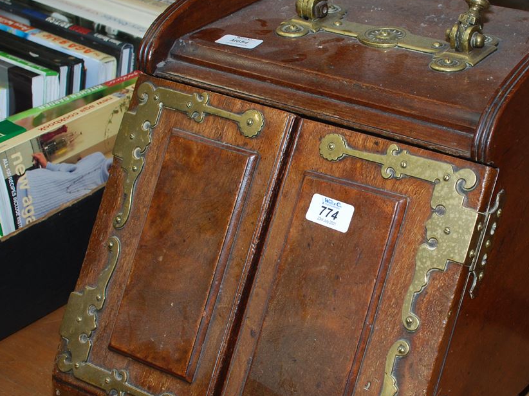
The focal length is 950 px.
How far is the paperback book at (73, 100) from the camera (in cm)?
139.2
